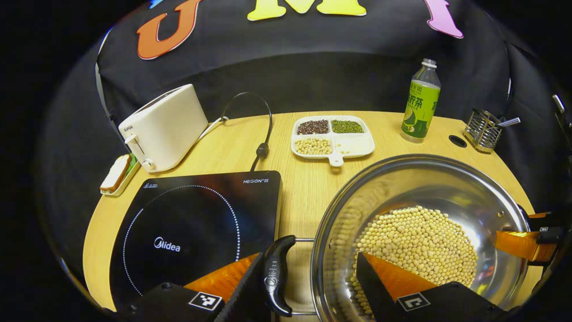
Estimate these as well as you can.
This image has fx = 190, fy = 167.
Of pixel (413, 289) and pixel (376, 156), which is a longer way from the camera? Reply in plain English.
pixel (376, 156)
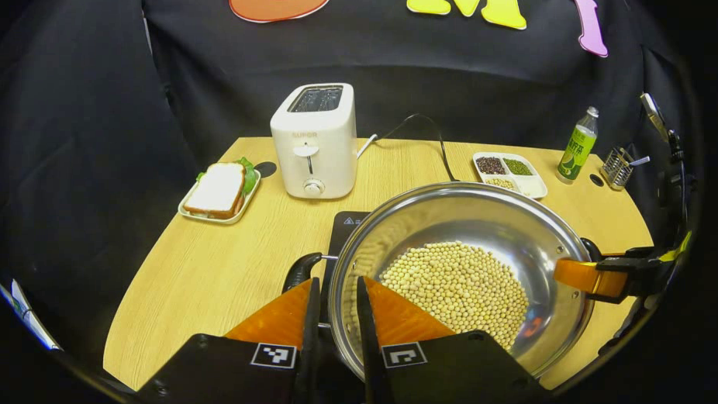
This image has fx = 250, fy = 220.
Of pixel (388, 10) and pixel (464, 132), which is a longer way from the camera? Reply in plain English.
pixel (464, 132)
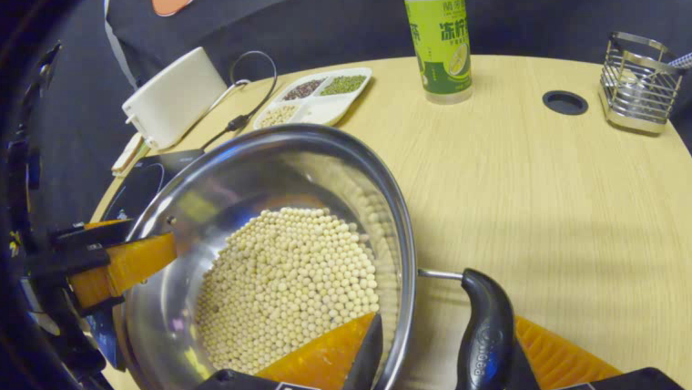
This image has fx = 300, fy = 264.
Of pixel (595, 279) and pixel (366, 39), which is a longer way from the camera? Reply in plain English.
pixel (366, 39)
